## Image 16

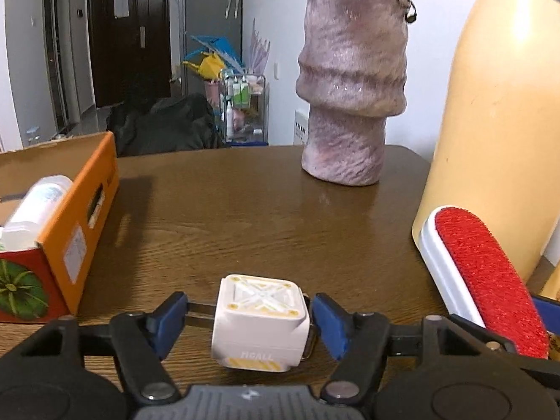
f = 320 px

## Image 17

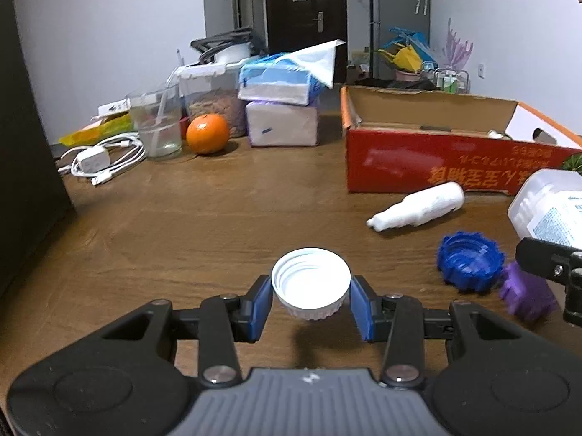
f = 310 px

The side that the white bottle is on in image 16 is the left.
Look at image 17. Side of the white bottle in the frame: right.
